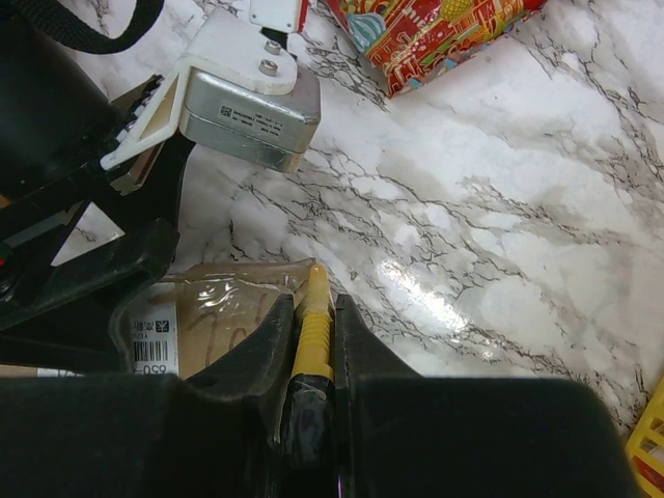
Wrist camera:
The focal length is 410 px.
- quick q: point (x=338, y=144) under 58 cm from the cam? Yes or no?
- yes
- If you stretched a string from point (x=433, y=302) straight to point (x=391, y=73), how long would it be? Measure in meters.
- about 0.15 m
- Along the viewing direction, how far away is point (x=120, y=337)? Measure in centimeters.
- about 17 cm
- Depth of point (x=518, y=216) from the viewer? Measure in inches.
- about 11 in
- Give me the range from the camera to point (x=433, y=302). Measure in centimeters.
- about 29 cm
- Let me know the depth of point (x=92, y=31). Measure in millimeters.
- about 142 mm
